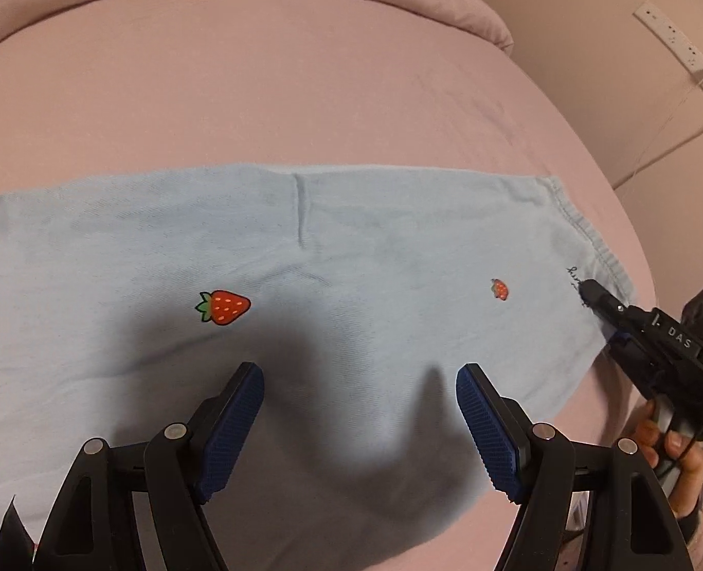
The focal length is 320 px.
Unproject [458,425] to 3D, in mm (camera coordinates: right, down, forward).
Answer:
(46, 61, 122)

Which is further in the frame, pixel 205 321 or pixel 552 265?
pixel 552 265

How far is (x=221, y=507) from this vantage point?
0.079m

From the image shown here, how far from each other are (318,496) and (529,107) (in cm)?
45.3

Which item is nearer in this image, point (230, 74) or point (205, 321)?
point (205, 321)

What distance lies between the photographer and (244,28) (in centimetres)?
18.4

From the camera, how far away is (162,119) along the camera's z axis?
0.411 feet

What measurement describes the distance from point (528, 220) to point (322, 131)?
15.5 cm

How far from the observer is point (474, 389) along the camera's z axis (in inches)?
3.73

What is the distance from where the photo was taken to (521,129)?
0.888 ft

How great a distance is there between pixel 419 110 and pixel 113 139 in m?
0.201

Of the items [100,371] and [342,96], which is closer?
[100,371]

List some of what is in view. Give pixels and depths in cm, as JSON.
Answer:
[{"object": "dark embroidered script", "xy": [576, 282], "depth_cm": 19.7}, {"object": "pink bed", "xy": [263, 102], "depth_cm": 15.3}]

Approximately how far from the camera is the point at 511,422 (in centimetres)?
7.3

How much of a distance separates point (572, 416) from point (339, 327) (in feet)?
0.531

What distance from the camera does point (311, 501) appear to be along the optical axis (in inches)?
3.58

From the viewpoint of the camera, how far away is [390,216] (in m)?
0.147

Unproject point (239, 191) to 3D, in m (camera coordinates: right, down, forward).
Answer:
(-0.047, -0.039, 0.123)
